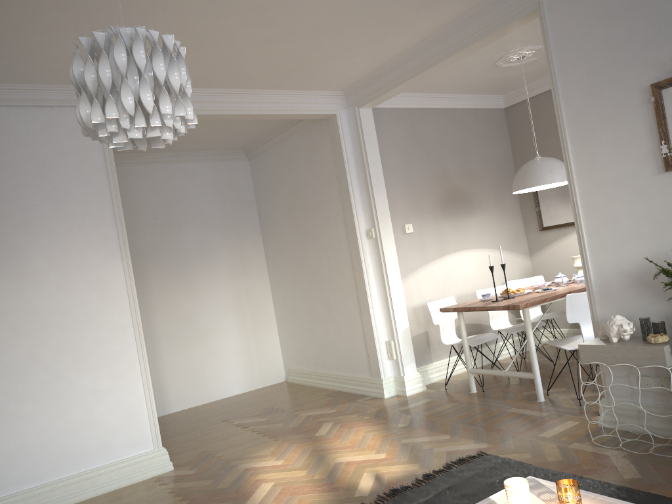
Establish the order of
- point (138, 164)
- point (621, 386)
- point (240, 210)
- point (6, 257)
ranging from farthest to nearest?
point (240, 210)
point (138, 164)
point (6, 257)
point (621, 386)

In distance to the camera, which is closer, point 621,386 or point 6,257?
point 621,386

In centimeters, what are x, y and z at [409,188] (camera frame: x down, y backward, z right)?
(-71, -567, 72)

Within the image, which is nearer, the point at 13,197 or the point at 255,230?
the point at 13,197

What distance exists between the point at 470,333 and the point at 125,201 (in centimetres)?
386

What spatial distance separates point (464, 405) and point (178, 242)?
358 cm

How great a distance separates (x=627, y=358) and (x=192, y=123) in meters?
2.53

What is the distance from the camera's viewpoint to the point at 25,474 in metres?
3.74

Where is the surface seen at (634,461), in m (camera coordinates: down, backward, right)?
(1.03, -2.99, 1.54)

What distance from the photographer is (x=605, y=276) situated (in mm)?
3454

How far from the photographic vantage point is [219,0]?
3.19m

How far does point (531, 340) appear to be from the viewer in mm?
4322

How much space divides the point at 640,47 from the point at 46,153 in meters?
3.73

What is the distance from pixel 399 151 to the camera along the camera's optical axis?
222 inches

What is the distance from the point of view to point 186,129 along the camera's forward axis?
195 cm

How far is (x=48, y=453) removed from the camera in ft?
12.5

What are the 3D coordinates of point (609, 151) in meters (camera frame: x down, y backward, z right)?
(-0.62, -3.32, 1.57)

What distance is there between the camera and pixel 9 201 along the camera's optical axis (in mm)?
3837

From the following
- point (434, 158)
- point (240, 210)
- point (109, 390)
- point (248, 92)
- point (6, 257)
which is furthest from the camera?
point (240, 210)

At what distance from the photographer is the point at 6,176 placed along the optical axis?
384 cm

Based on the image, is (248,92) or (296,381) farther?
(296,381)

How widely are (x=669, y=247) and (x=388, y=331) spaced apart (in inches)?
105

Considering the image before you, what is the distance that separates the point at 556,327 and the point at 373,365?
2.29 meters
